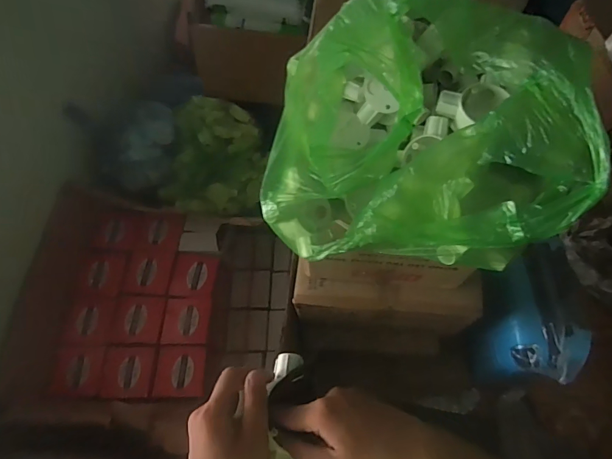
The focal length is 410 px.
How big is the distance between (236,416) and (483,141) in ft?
1.068

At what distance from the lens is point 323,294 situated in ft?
2.763

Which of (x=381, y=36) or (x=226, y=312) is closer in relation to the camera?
(x=381, y=36)

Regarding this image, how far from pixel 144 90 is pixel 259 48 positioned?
39.7cm

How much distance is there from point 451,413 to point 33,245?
1304mm

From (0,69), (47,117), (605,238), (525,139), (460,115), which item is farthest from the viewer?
(605,238)

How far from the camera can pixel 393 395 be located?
1.353 metres

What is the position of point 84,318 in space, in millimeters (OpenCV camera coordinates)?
(-566, 229, 1139)

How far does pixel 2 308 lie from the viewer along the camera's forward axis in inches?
39.57

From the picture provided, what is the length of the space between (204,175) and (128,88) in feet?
1.172

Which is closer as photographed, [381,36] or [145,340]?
[381,36]

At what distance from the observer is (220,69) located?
1.253 metres

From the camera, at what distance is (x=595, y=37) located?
1198mm

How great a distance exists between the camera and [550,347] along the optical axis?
82.5cm

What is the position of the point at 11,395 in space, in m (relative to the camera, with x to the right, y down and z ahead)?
(-0.652, 0.374, 1.006)

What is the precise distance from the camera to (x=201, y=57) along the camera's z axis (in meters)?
1.243

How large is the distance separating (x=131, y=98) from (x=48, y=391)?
2.675 feet

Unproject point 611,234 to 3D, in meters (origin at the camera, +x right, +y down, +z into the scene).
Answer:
(1.077, 0.016, 1.319)

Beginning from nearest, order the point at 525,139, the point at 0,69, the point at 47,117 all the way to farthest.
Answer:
the point at 525,139
the point at 0,69
the point at 47,117

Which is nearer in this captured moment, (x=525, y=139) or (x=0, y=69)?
(x=525, y=139)

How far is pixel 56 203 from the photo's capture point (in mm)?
1151

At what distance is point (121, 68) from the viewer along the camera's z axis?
4.054 ft

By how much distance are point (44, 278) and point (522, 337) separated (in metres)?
1.167
